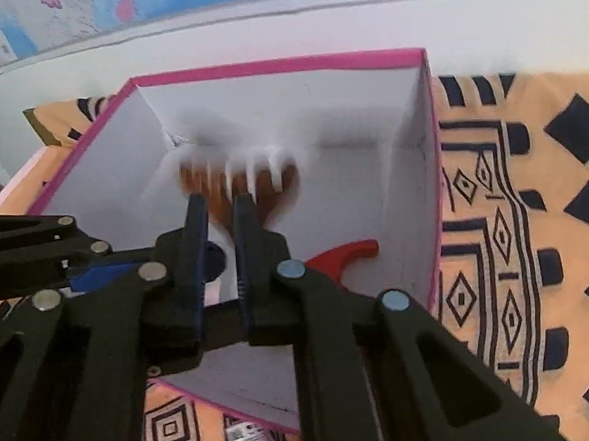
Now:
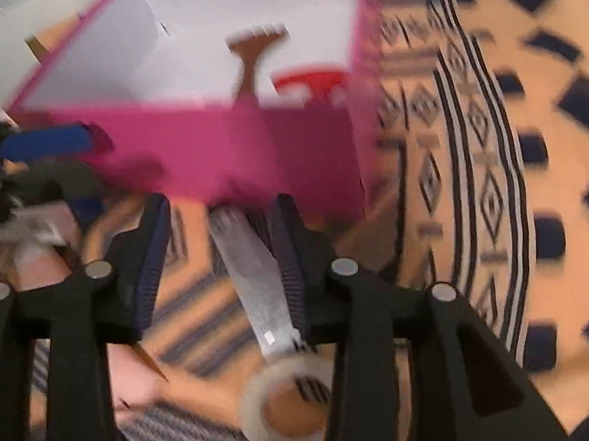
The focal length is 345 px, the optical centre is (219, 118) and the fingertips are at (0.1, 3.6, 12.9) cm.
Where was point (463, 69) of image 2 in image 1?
[507, 249]
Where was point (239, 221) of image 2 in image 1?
[255, 432]
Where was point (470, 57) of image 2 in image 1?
[516, 231]
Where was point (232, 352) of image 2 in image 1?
out of view
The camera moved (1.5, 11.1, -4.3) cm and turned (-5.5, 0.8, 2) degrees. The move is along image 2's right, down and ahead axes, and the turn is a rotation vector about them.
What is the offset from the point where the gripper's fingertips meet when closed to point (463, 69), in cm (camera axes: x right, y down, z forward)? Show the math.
Match in image 1: (507, 249)
Lens distortion: too large to triangulate
Estimated depth ~ 22.6 cm
Right of the camera ~ 19.8 cm
Down from the camera ~ -4.0 cm
Offset = (right, down, depth) - fingertips = (19.8, -4.0, 22.6) - (0.1, 3.6, 12.9) = (19.7, -7.6, 9.7) cm
Between the fingers? no
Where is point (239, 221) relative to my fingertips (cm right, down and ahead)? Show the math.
Match in image 1: (255, 432)
Lens distortion: too large to triangulate
Estimated depth ~ 20.1 cm
Right of the camera ~ 1.2 cm
Down from the camera ~ 6.2 cm
Offset = (right, down, depth) - fingertips = (1.2, 6.2, 20.1) - (0.1, 3.6, 12.9) = (1.1, 2.6, 7.2) cm
Between the fingers? no
